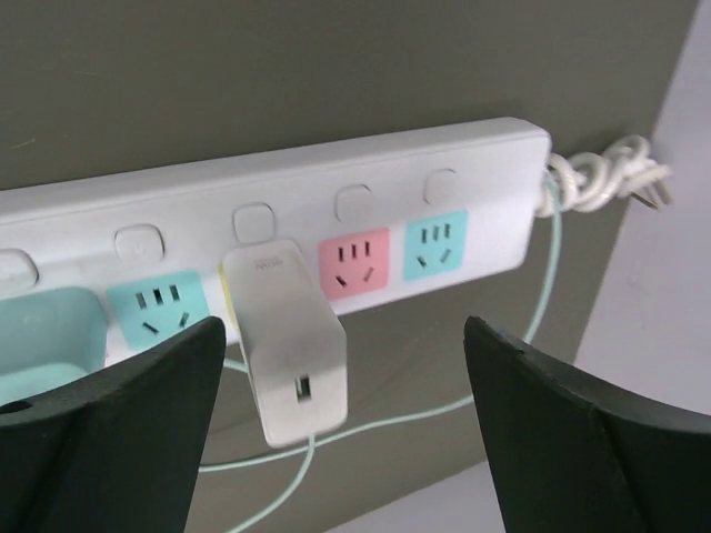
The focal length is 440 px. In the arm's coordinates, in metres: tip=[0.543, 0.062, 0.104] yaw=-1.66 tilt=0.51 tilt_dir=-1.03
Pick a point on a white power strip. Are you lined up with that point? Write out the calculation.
White power strip: pixel (446, 197)
Spot straight below the gripper: (344, 329)
Gap right in the image ≈ 0.069 m
Gap up in the image ≈ 0.019 m
Image right, in the arm's axes = (cos(yaw), sin(yaw)) = (cos(-1.66), sin(-1.66)) = (-0.089, -0.996)
Image up, in the arm's axes = (-sin(yaw), cos(yaw)) = (0.996, -0.089)
Move = gap right × image right + gap up × image up = 0.069 × (-0.089, -0.996) + 0.019 × (0.996, -0.089) = (0.013, -0.070) m
New position = tip + move = (0.543, 0.062) + (0.013, -0.070) = (0.556, -0.008) m
Length of the move = √(0.013² + (-0.070)²) = 0.071 m
Lined up (within 0.02 m)? 0.071 ≥ 0.02, so no
